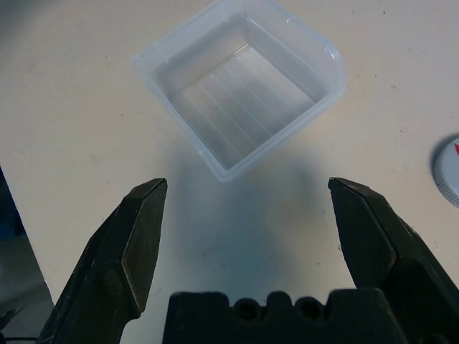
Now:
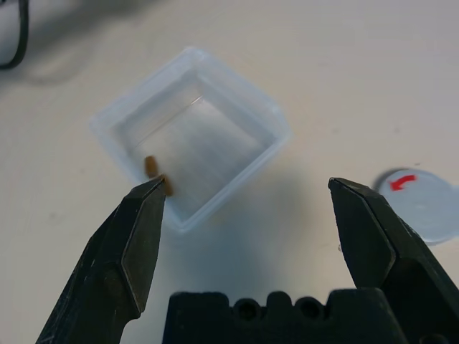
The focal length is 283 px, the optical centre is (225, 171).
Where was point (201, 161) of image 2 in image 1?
[244, 112]
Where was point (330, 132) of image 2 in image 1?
[389, 91]
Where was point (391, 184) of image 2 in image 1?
[456, 148]
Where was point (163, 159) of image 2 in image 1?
[205, 107]
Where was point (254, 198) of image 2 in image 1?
[298, 154]
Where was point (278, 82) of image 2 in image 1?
[336, 30]
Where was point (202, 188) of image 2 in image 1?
[244, 139]
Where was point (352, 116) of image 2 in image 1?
[418, 73]
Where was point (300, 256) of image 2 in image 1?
hidden
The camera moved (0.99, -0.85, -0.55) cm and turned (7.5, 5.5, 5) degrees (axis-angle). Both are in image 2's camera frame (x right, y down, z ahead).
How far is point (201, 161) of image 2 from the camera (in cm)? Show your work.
Match in image 1: (244, 112)
Lens distortion: small
Without the rotation = (244, 112) rotated by (-7.5, -5.5, -5) degrees = (213, 150)
Disparity in x = 213 - 201 = 12 px
Pixels from centre = 213 - 225 = -12 px
Depth = (focal length * move right - pixels from centre * move ahead) / disparity = (283 * 0.99 - (-12) * (-0.55)) / 12 = (280.17 - 6.6) / 12 = 273.57 / 12 = 22.8 cm
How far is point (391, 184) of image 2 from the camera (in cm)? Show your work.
Match in image 1: (456, 148)
Lens distortion: small
Without the rotation = (456, 148) rotated by (-7.5, -5.5, -5) degrees = (412, 168)
Disparity in x = 412 - 391 = 21 px
Pixels from centre = 412 - 225 = 187 px
Depth = (focal length * move right - pixels from centre * move ahead) / disparity = (283 * 0.99 - 187 * (-0.55)) / 21 = (280.17 - (-102.85)) / 21 = 383.02 / 21 = 18.2 cm
